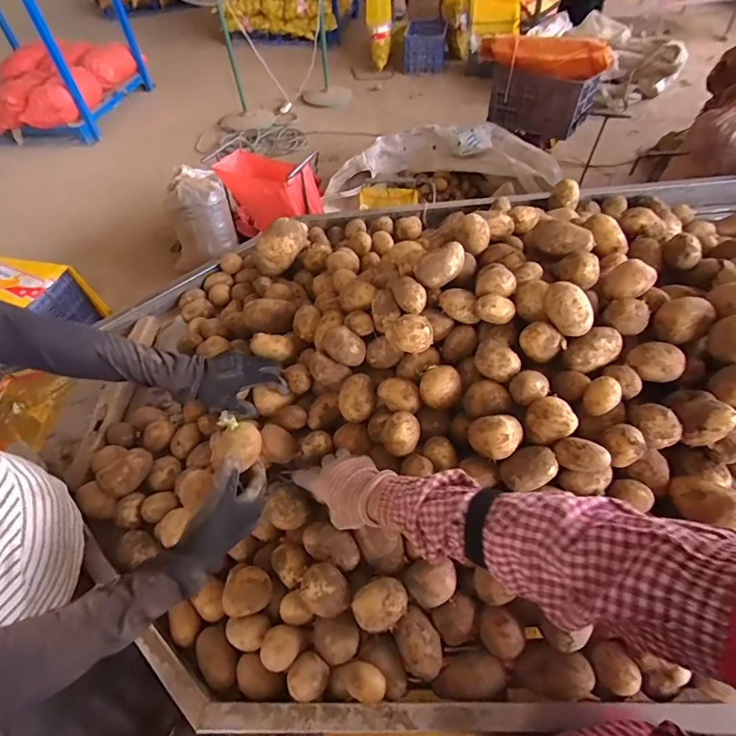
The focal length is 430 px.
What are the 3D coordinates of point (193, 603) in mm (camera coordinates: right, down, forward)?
(-229, 310, 564)

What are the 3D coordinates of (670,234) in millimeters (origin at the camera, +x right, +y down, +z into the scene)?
(474, -209, 672)

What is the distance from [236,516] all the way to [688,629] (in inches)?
15.74

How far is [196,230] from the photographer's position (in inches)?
82.44

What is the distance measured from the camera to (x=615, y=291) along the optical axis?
58.5 centimetres

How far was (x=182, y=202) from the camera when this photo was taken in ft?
6.62

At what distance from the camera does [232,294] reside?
0.97m

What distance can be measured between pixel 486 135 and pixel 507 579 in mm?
1922

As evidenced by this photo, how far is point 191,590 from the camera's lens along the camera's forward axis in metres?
0.43

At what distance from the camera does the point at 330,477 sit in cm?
53.8

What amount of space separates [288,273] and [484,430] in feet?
2.01

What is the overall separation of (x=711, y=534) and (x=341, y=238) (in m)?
0.90

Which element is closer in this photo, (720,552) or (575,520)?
(720,552)

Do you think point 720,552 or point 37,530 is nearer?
point 720,552

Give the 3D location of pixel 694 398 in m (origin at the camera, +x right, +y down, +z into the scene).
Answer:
(0.393, 0.037, 0.515)

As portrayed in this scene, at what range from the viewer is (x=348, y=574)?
54.8 centimetres

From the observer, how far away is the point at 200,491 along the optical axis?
46.6 cm

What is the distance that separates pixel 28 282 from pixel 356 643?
156.5cm

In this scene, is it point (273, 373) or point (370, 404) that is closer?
point (370, 404)

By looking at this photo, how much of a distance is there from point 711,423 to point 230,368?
2.053ft

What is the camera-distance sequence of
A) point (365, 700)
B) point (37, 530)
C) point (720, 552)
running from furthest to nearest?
point (37, 530), point (365, 700), point (720, 552)

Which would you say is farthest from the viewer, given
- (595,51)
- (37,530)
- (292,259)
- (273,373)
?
(595,51)

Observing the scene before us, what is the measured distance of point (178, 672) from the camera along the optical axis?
1.659 ft
